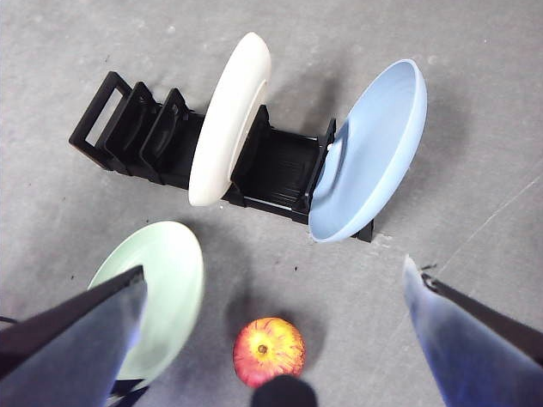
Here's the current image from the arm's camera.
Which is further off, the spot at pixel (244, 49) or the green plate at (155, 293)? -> The green plate at (155, 293).
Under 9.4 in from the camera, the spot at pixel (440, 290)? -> Yes.
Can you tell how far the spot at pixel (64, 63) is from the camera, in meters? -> 0.681 m.
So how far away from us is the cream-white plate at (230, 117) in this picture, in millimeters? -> 329 mm.
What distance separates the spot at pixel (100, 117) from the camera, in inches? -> 23.7 in.
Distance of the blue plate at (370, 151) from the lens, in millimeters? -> 407 mm.
